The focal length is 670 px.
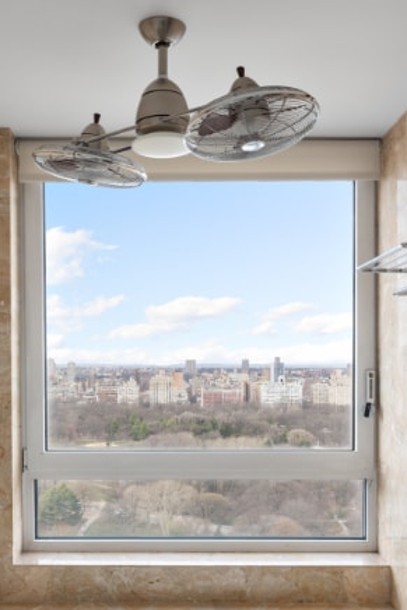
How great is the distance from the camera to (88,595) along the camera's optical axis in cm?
253

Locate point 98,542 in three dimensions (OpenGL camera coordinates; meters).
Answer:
(-0.44, -1.00, -2.72)

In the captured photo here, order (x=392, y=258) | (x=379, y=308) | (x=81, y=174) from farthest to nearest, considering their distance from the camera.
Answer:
(x=379, y=308) > (x=392, y=258) > (x=81, y=174)

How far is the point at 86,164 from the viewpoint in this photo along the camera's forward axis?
183 cm

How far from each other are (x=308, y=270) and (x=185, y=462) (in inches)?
38.0

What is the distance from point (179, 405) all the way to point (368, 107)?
135cm

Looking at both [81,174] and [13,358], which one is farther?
[13,358]

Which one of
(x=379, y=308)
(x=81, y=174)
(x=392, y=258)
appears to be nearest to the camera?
(x=81, y=174)

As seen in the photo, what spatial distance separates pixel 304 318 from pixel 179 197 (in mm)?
733

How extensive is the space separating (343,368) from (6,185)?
1571 mm

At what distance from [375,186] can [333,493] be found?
51.2 inches

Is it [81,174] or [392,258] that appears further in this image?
[392,258]

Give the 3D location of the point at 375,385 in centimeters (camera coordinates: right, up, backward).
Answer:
(72, -34, -284)

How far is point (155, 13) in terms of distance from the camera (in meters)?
1.86

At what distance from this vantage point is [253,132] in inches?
61.8

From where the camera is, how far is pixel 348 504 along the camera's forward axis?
2.82m

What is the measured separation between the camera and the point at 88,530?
275cm

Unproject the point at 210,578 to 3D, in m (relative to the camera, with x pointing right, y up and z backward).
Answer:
(0.03, -1.07, -2.55)

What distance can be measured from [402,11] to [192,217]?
1217mm

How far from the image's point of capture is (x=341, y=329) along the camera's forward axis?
2.90 meters

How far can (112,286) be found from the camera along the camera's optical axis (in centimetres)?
288

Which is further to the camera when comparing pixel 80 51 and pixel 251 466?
pixel 251 466

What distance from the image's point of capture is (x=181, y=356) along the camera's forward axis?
2.85 meters
